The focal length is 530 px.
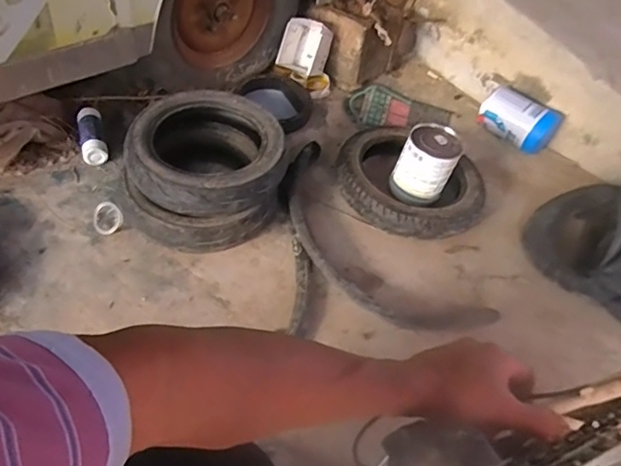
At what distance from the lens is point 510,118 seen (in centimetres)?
156.5

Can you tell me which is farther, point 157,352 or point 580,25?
point 580,25

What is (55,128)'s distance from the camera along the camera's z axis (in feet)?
4.334

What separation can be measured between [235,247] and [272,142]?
0.256 m

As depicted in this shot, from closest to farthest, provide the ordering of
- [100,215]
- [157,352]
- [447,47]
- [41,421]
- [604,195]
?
[41,421] < [157,352] < [100,215] < [604,195] < [447,47]

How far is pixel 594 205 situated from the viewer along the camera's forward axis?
1416 mm

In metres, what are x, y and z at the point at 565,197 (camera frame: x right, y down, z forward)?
(0.636, -0.095, 1.445)

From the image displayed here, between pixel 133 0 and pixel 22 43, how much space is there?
268 millimetres

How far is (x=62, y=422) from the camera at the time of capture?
258 mm

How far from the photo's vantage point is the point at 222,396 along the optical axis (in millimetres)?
349

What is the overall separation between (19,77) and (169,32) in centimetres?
42.0

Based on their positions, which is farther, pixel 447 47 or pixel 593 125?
pixel 447 47

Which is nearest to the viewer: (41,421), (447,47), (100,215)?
(41,421)

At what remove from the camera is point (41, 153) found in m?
1.240

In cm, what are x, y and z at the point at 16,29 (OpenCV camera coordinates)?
(-59.0, -40.8, 95.7)

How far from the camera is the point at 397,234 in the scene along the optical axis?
1.292 meters

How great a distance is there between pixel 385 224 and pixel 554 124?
0.643 m

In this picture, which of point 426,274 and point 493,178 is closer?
point 426,274

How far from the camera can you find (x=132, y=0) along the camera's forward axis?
3.642 ft

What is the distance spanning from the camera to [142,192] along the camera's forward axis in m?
1.106

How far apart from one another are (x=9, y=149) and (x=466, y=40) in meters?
1.382

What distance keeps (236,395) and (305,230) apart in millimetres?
860

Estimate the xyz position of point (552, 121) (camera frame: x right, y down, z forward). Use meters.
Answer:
(0.657, -0.314, 1.557)
